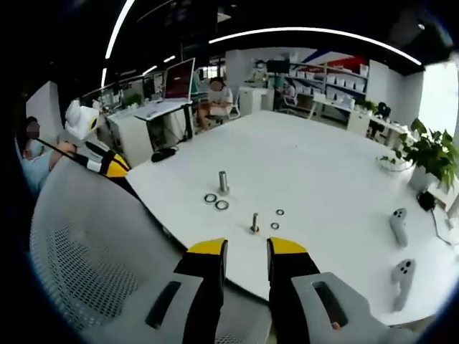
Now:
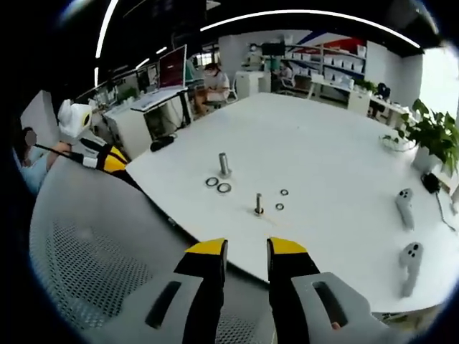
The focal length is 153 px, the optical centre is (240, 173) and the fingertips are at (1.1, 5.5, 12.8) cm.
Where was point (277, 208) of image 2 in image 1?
[272, 227]
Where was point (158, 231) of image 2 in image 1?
[154, 242]
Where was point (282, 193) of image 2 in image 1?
[278, 213]
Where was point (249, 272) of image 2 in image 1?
[245, 289]
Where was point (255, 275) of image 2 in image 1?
[250, 291]
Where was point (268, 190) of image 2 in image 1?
[265, 210]
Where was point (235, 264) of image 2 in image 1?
[231, 279]
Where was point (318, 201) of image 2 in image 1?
[313, 220]
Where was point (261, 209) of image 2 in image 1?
[257, 227]
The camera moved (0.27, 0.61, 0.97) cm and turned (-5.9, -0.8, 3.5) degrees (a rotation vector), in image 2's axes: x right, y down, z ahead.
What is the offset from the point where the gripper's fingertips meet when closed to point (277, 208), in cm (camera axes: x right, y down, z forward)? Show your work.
In image 1: (272, 227)
Lens distortion: small
Corrected for the turn = (272, 227) rotated by (5.9, 0.8, -3.5) degrees = (276, 208)
Disparity in x = 276 - 277 = -1 px, too small to triangulate
Depth ≈ 31.8 cm
Right of the camera ≈ 8.0 cm
Down from the camera ≈ 7.6 cm
Offset = (right, down, depth) - fingertips = (8.0, 7.6, 31.8) - (1.1, 5.5, 12.8) = (6.9, 2.1, 19.0) cm
Would closing now pinch that exact spot? no
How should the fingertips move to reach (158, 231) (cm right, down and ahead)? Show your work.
In image 1: (154, 242)
Lens distortion: too large to triangulate
Depth ≈ 28.9 cm
Right of the camera ≈ -18.4 cm
Down from the camera ≈ 13.0 cm
Offset = (right, down, depth) - fingertips = (-18.4, 13.0, 28.9) - (1.1, 5.5, 12.8) = (-19.5, 7.5, 16.1) cm
Would closing now pinch that exact spot? no
